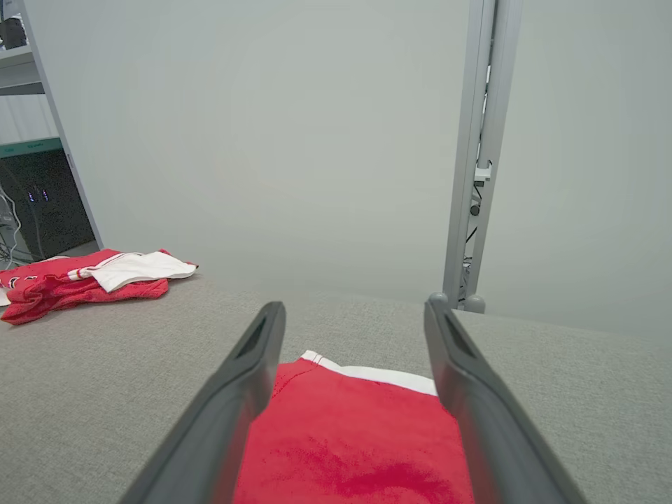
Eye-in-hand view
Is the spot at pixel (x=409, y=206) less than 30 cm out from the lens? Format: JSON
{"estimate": false}
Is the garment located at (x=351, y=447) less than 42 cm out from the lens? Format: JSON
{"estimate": true}
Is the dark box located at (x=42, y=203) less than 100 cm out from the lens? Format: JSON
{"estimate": false}
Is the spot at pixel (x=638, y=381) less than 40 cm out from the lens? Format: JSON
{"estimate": true}
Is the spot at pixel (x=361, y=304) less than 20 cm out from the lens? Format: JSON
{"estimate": false}
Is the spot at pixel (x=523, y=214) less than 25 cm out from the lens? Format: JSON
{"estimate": false}
